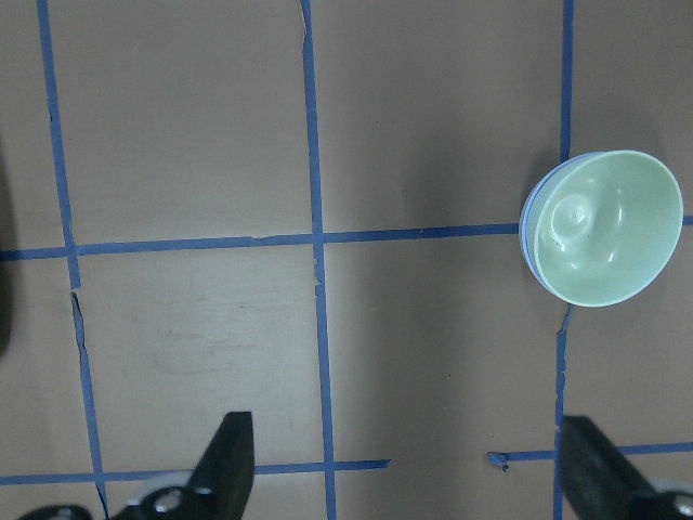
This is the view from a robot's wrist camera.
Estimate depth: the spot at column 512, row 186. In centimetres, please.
48.8 cm.
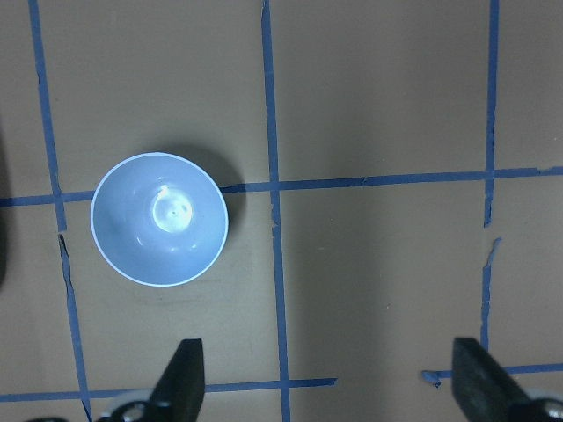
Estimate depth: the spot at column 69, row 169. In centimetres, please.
45.5 cm.
